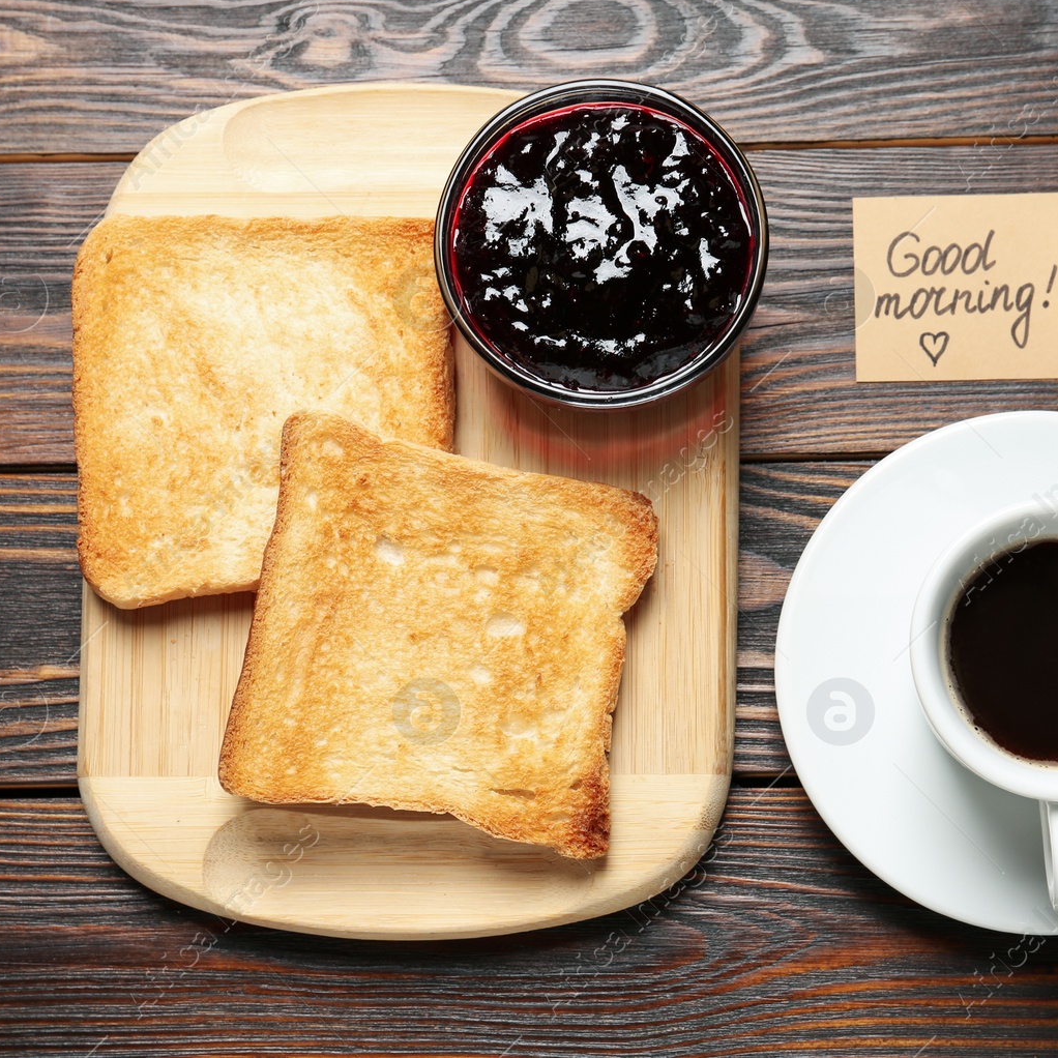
To grasp the glass jar of jam at (600, 243), the gripper must open about 9 cm.
The wooden tray at (203, 641) is roughly 19 cm across.
From the viewpoint of this photo, the white saucer at (899, 745) is 42 cm away.
